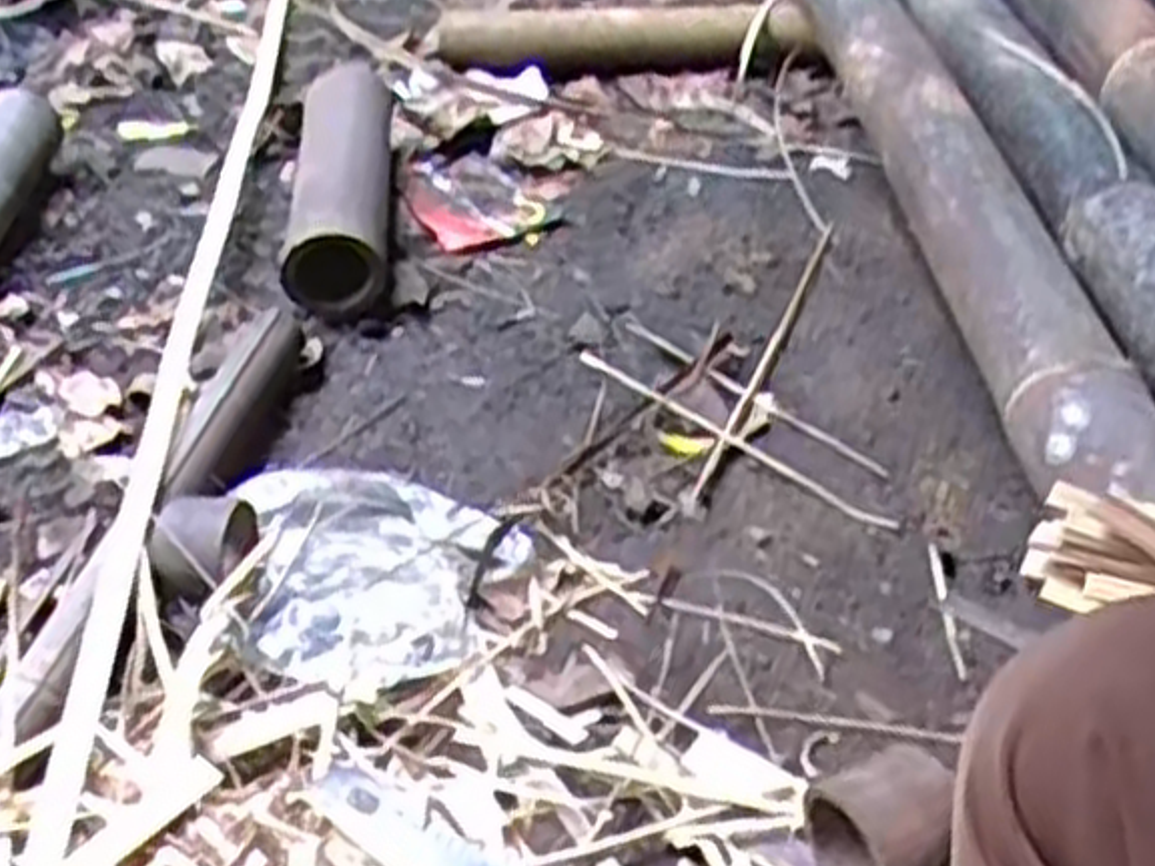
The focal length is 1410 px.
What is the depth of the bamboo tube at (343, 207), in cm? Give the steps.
Edge pixels: (341, 63), (333, 322)
Real size ≈ 23.7 cm
Apparent size = √((341 − 333)² + (322 − 63)²) = 259 px
Distance from the camera = focal length × real size ÷ apparent size = 1410 × 23.7 ÷ 259 = 129.0 cm
